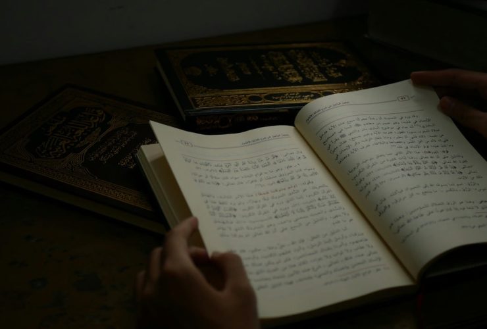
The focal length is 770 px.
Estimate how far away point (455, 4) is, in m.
0.817
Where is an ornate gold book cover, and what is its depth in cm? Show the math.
Position in the image: (258, 79)
Opposite edges: (169, 87), (370, 72)
Apparent span = √((370 − 169)² + (87 − 72)²) = 202 px
Real span ≈ 22.7 cm
Depth = focal length × real span ÷ apparent span = 770 × 22.7 ÷ 202 = 86.5 cm
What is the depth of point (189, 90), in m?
0.829
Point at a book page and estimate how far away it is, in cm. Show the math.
Position in the image: (280, 217)
Opposite edges: (151, 122), (370, 292)
Apparent span = √((370 − 151)² + (292 − 122)²) = 277 px
Real span ≈ 24.3 cm
Depth = focal length × real span ÷ apparent span = 770 × 24.3 ÷ 277 = 67.5 cm
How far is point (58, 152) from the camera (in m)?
0.752
